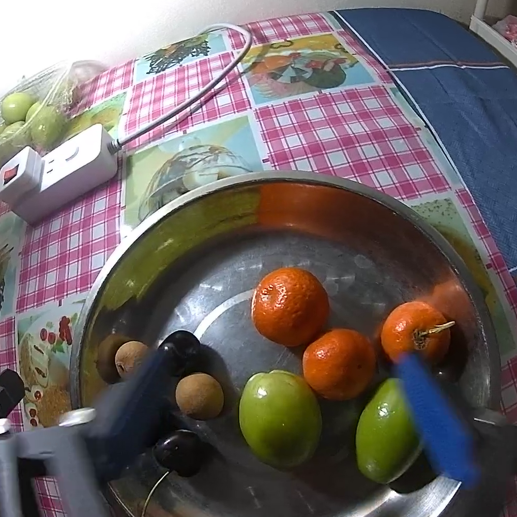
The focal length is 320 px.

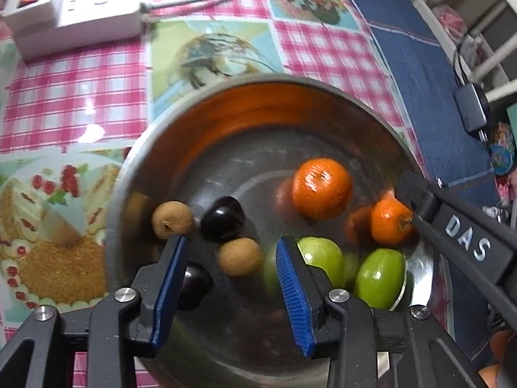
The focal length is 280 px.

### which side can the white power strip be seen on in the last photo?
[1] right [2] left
[2] left

